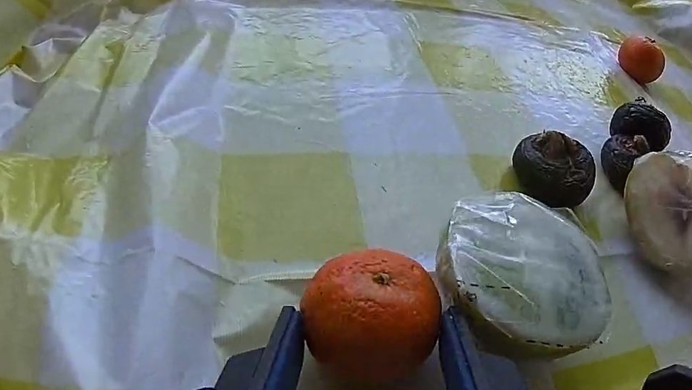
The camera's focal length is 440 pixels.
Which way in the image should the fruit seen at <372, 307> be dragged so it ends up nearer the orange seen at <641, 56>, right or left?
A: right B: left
A: right
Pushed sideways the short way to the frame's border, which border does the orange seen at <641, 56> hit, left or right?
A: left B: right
B: right
